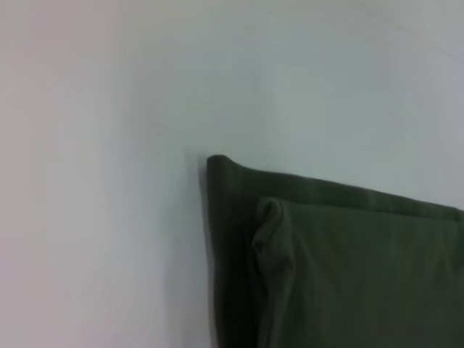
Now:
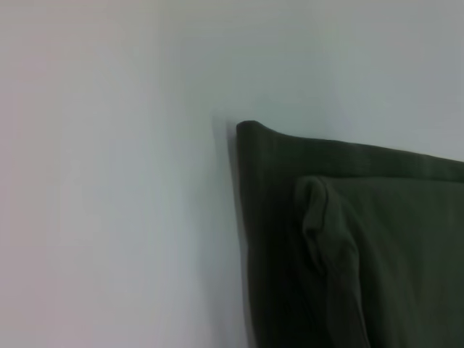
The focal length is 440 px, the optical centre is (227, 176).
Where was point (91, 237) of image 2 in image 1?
[77, 252]
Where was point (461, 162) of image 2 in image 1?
[402, 196]
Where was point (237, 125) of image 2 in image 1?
[207, 158]
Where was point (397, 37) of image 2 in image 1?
[347, 87]
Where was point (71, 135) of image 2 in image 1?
[61, 162]
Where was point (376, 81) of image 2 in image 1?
[328, 124]
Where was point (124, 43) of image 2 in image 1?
[110, 85]
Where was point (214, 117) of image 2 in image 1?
[187, 150]
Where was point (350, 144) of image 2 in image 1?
[305, 178]
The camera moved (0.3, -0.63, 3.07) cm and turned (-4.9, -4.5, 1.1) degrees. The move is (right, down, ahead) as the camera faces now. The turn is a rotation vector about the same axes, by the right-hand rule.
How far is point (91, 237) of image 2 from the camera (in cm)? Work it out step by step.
Same point in image 1: (77, 252)
Lens distortion: small
With the camera's turn undone = (77, 252) rotated by (4.9, 4.5, -1.1) degrees = (117, 215)
Disparity in x = 117 - 91 = 26 px
Pixels from centre = 117 - 227 = -110 px
Depth = (focal length · move right - pixels from centre · move ahead) / disparity = (440 · 0.3 - (-110) · 3.07) / 26 = (132 - (-337.7)) / 26 = 469.7 / 26 = 18.1 cm
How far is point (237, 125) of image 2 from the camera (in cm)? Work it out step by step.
Same point in image 1: (207, 158)
Lens distortion: small
With the camera's turn undone = (207, 158) rotated by (4.9, 4.5, -1.1) degrees = (241, 120)
Disparity in y = 120 - 125 = -5 px, too small to triangulate
Estimated depth ≈ 23.0 cm
